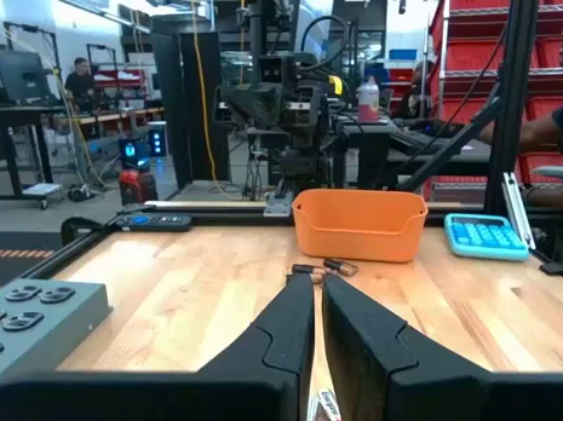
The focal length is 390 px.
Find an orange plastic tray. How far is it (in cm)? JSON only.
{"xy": [386, 217], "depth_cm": 64.4}
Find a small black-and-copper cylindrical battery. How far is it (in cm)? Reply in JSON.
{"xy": [335, 265], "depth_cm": 57.8}
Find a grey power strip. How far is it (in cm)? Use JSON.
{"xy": [39, 345], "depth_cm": 34.8}
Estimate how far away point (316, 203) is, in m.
0.672
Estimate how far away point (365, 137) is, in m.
1.115
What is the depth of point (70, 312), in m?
0.391
